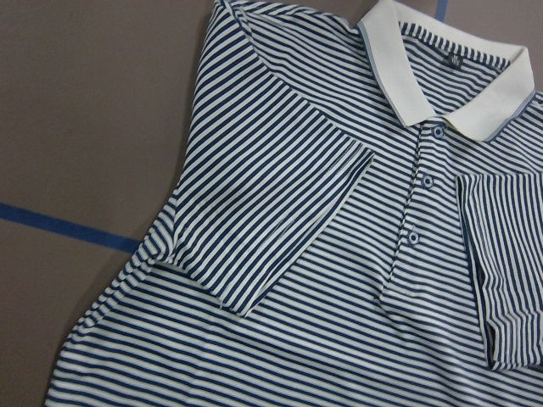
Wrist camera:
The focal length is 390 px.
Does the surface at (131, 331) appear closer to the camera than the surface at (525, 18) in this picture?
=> yes
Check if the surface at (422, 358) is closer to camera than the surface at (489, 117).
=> yes
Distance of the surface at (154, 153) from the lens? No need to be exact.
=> approx. 11 inches
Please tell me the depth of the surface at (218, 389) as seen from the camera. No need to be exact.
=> approx. 11 inches
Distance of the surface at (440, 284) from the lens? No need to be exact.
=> approx. 13 inches
